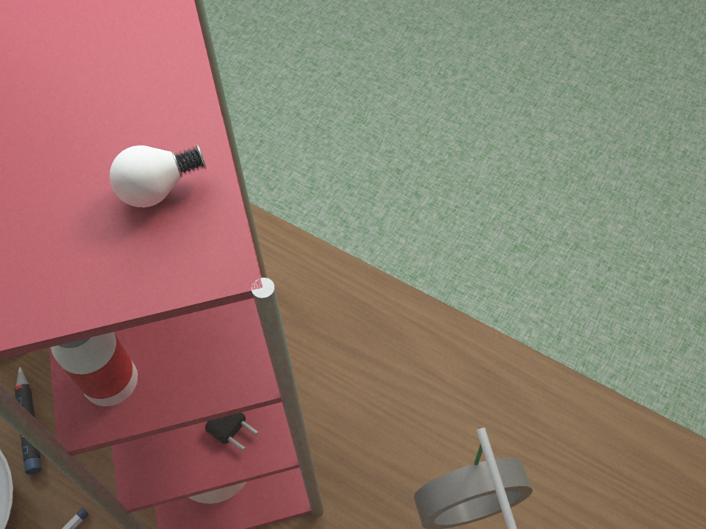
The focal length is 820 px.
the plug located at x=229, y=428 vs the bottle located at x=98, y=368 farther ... the plug
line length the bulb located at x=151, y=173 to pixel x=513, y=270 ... 5 ft
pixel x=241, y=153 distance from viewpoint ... 7 ft
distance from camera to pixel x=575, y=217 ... 6 ft
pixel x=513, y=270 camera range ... 6 ft
